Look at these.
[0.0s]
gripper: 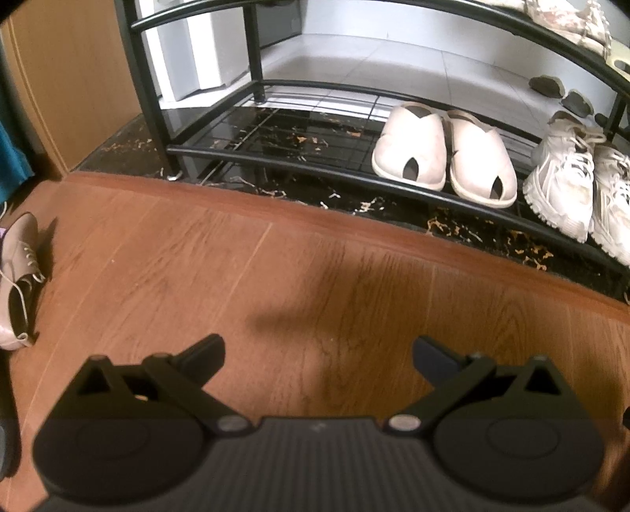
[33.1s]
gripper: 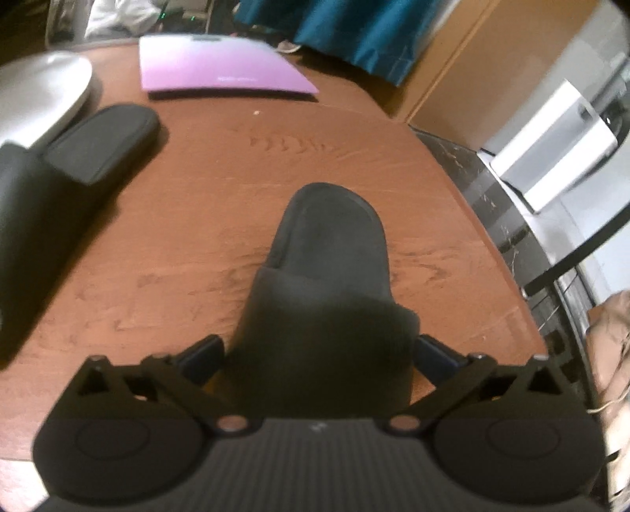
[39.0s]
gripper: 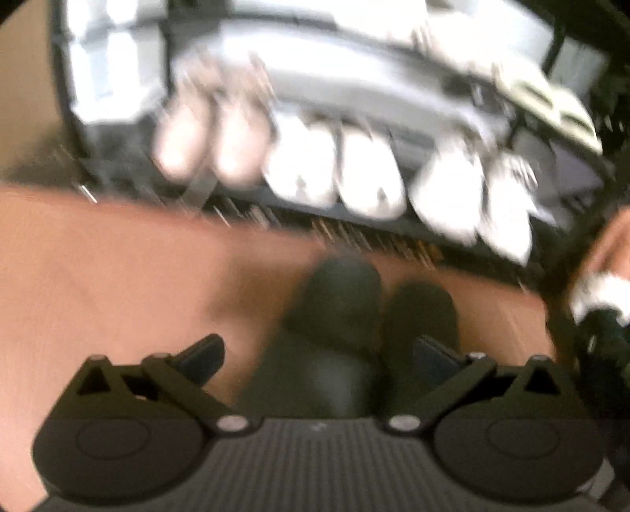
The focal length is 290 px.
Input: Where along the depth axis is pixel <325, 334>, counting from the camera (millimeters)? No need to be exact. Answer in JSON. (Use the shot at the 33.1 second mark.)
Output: {"estimate_mm": 125}
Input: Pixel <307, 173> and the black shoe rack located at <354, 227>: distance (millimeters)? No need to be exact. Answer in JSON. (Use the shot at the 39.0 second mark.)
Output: {"estimate_mm": 90}
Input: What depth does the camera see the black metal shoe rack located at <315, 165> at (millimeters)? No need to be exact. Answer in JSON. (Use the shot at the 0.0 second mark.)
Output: {"estimate_mm": 315}
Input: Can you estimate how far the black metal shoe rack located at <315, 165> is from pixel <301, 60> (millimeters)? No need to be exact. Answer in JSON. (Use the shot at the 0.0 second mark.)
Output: {"estimate_mm": 755}
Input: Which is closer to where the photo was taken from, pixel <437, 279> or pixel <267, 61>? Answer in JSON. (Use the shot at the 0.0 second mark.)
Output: {"estimate": "pixel <437, 279>"}
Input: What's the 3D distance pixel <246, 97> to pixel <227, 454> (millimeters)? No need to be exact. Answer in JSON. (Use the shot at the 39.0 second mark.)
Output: {"estimate_mm": 427}
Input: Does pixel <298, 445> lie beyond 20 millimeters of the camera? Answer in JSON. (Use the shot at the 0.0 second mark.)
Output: {"estimate": true}
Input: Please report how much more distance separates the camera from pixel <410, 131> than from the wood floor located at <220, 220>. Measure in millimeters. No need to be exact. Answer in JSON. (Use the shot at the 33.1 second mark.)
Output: {"estimate_mm": 264}
